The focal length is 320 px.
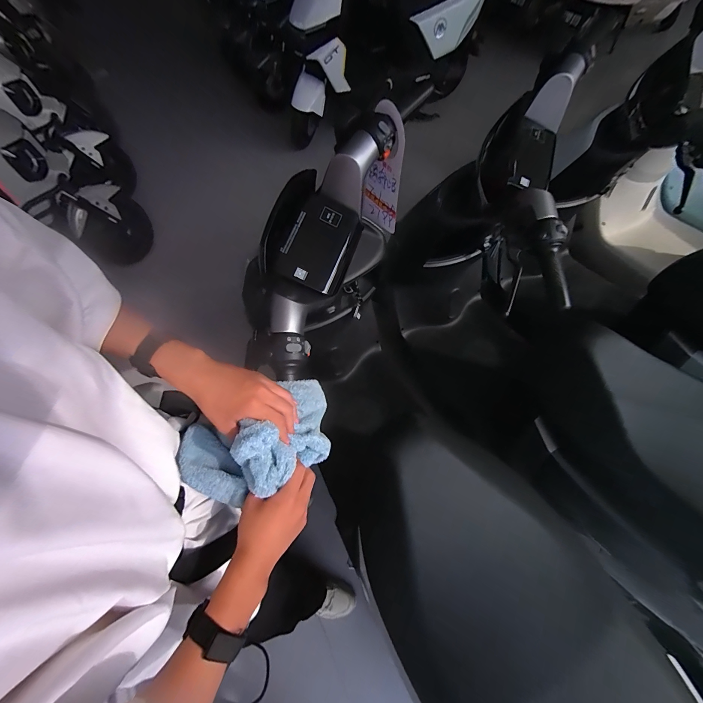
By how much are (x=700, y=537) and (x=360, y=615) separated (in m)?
0.95

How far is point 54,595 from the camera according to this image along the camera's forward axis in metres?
0.20

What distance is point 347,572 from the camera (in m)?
1.09

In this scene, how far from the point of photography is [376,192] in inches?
26.15

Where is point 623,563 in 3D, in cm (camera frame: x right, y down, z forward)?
(63.6, 49.6, 74.2)

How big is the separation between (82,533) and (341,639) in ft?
3.84

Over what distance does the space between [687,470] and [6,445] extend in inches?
36.04

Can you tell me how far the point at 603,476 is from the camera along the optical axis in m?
0.68

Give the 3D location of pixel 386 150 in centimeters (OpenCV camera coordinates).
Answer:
(5.8, -34.0, 53.8)

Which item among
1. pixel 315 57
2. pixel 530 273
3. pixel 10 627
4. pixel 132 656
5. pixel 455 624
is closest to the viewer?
pixel 10 627

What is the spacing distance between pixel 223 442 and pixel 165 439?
10.2 centimetres

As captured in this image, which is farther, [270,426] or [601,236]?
[601,236]

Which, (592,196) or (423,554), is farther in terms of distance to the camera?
(592,196)

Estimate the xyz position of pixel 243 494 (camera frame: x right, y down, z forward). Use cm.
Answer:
(-14.0, 18.6, 41.2)

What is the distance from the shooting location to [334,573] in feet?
3.63

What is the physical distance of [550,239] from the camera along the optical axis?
551 mm

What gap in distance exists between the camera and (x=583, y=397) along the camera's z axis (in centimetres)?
95.2

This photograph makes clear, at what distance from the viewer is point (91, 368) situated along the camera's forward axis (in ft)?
1.03

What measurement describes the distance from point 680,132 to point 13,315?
1.23 meters

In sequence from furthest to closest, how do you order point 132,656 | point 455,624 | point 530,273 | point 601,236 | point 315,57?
point 315,57, point 601,236, point 530,273, point 455,624, point 132,656

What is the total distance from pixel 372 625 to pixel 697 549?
909 millimetres

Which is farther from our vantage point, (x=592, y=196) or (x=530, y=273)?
(x=530, y=273)

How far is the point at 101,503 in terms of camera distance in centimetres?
23.6
